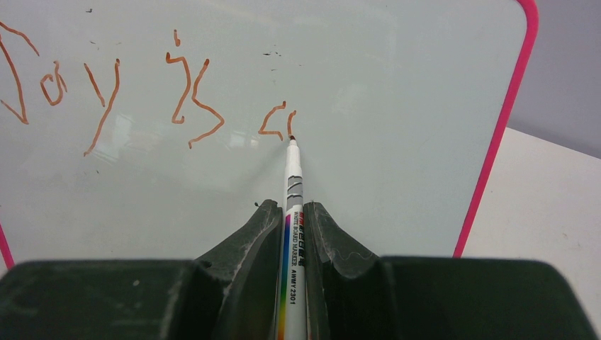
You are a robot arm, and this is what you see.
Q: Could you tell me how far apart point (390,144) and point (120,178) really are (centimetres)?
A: around 19.0 centimetres
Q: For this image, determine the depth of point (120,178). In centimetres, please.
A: around 21.6 centimetres
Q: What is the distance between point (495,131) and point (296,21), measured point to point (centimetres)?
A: around 14.5 centimetres
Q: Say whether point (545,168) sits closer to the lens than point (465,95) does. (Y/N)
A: N
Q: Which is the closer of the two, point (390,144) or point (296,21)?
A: point (296,21)
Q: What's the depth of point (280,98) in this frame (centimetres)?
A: around 19.6 centimetres
